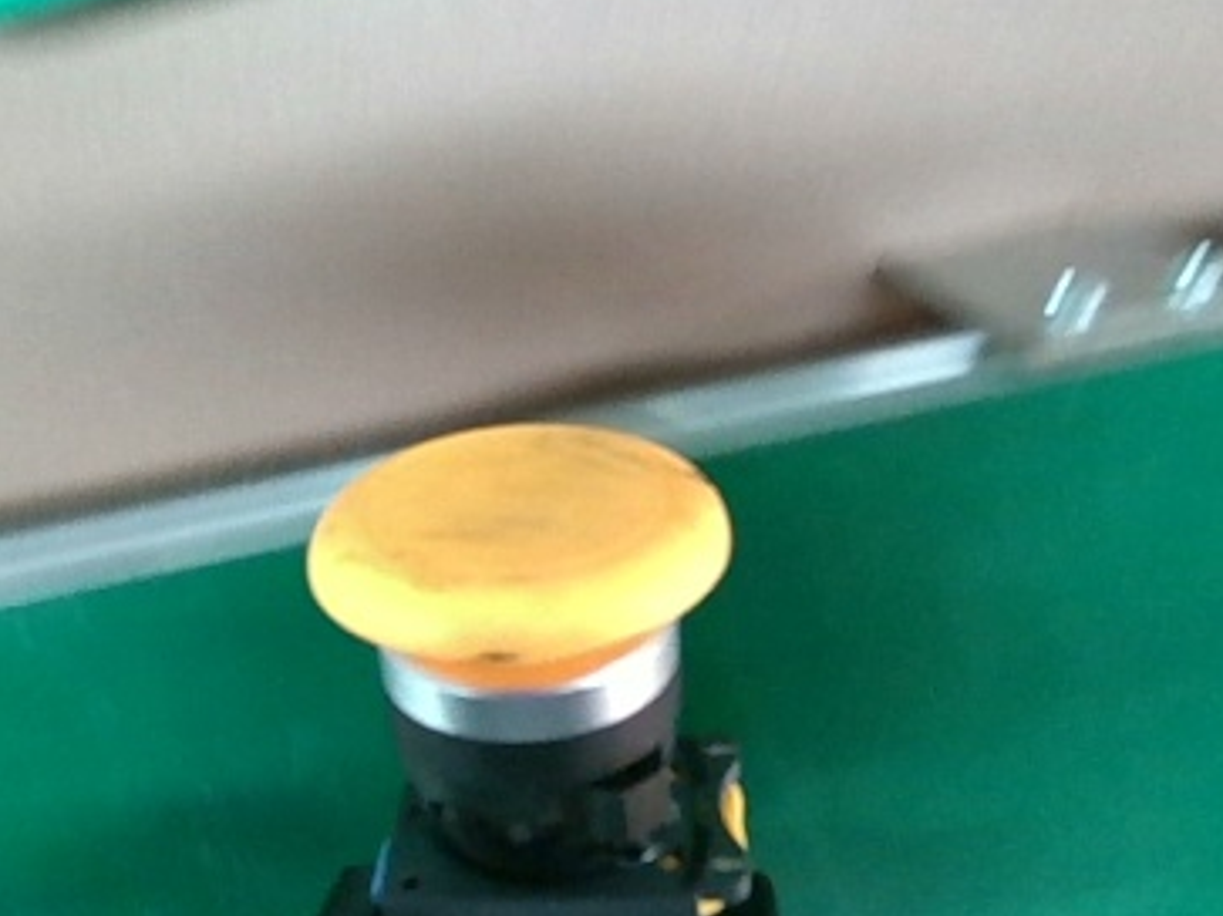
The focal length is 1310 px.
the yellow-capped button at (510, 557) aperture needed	39 millimetres.
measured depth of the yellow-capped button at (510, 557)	120 millimetres.
